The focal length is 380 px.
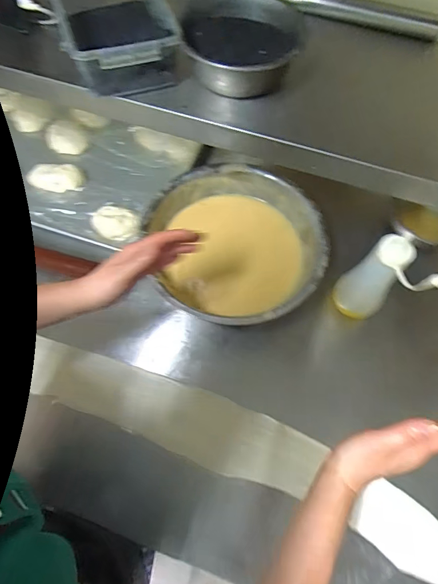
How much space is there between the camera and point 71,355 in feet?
2.170

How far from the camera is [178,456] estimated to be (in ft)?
1.943

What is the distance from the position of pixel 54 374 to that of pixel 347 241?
627 millimetres

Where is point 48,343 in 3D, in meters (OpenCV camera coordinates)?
(-0.296, 0.090, 0.668)

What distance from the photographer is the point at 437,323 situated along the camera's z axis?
0.695m

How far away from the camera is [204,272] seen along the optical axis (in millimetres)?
711

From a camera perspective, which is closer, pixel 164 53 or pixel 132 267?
pixel 132 267

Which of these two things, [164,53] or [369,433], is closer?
[369,433]

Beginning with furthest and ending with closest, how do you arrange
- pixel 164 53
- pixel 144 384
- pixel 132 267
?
pixel 144 384, pixel 164 53, pixel 132 267

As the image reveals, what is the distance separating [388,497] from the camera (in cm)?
71.7

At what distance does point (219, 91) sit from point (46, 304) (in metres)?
0.357

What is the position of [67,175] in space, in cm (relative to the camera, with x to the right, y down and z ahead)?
(-32.1, -24.7, 81.2)

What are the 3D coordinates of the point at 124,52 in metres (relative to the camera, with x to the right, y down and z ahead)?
(-0.114, -0.289, 0.463)

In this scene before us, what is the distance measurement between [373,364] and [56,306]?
54.8 cm

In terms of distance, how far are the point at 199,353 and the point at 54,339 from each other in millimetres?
255

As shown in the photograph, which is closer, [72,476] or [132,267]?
[132,267]

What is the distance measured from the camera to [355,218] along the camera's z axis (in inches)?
31.00

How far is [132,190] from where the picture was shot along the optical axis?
81.5 centimetres

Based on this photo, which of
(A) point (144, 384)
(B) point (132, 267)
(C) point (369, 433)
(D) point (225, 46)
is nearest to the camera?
(C) point (369, 433)

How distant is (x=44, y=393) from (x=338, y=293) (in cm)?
53.1

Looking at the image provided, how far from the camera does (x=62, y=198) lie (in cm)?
81.5

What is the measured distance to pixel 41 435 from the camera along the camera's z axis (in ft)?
1.983

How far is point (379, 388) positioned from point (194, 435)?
13.59 inches
